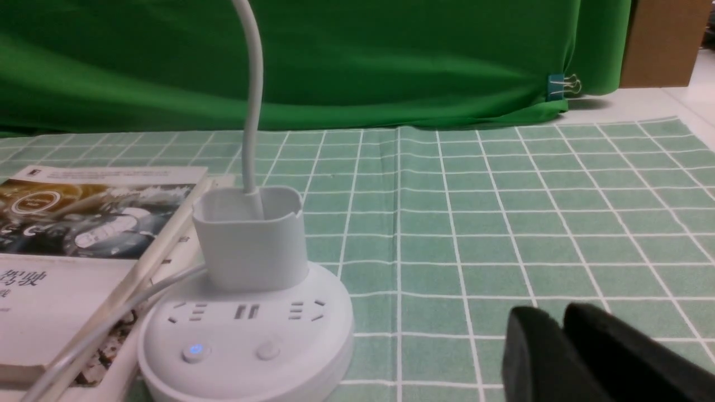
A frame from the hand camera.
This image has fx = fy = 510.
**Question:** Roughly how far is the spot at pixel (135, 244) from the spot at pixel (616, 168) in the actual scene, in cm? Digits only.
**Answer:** 47.1

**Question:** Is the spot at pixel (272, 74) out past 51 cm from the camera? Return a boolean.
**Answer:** true

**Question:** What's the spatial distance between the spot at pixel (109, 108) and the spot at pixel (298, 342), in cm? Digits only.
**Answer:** 49.4

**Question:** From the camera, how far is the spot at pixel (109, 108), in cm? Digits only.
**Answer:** 64.8

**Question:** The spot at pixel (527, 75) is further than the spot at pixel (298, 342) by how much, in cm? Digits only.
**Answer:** 33.5

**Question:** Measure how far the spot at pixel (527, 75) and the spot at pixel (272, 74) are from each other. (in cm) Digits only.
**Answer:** 32.1

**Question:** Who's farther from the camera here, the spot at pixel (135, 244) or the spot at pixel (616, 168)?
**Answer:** spot at pixel (616, 168)

